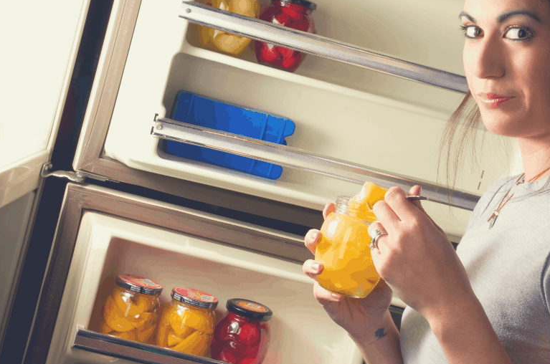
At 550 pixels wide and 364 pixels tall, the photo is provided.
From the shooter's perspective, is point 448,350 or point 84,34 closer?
point 448,350

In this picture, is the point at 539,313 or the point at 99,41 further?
the point at 99,41

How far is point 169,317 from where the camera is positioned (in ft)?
4.22

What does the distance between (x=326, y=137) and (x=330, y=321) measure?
0.41 metres

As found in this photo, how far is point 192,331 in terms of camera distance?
4.17ft

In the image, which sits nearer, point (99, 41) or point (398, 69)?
point (398, 69)

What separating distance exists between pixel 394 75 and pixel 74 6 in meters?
0.68

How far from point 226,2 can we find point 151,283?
0.60 m

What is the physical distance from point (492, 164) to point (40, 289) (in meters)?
1.04

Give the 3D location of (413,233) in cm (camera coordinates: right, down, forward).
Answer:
(16, 6, 69)

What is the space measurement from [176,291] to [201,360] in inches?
5.6

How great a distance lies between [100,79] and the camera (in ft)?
3.97

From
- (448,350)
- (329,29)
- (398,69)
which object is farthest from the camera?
(329,29)

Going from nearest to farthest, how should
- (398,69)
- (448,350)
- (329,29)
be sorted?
(448,350) < (398,69) < (329,29)

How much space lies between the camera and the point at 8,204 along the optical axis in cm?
131

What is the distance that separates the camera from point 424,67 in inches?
45.8

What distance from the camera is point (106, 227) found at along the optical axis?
126cm

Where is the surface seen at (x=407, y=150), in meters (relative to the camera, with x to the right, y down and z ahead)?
(0.30, -0.07, 1.39)

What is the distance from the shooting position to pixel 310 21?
1.26 metres

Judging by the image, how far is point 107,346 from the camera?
122cm

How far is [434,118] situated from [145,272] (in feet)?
2.41

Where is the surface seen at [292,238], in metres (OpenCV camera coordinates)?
(0.04, 0.12, 1.27)

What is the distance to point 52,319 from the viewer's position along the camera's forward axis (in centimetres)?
126
